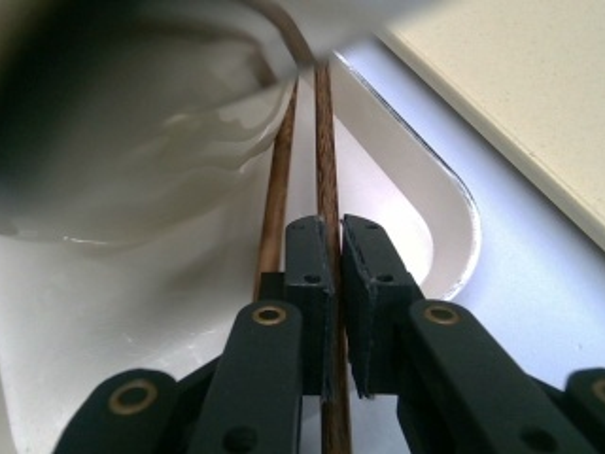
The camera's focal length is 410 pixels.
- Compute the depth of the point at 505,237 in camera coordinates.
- 134 millimeters
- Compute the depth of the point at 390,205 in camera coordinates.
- 139 millimeters
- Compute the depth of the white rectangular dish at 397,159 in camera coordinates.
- 141 millimeters
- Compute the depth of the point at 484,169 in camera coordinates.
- 147 millimeters
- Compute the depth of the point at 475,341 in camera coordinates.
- 64 millimeters
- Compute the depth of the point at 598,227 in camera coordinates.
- 128 millimeters
